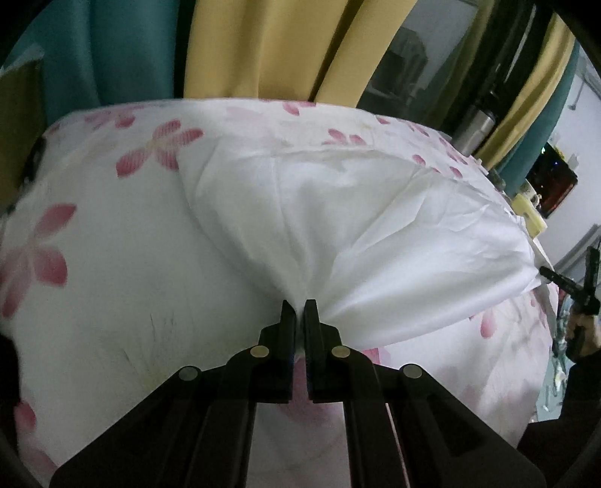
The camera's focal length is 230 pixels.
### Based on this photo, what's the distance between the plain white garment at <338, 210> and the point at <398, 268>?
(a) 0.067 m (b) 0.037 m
a

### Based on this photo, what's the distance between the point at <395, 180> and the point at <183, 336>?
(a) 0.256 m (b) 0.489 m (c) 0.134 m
a

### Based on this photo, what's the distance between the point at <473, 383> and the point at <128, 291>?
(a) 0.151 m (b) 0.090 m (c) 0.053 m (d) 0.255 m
d

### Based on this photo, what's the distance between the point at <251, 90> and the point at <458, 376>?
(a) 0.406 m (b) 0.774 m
a

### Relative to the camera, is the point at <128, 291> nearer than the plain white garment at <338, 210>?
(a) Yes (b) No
a

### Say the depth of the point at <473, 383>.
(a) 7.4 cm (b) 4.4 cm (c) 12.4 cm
c

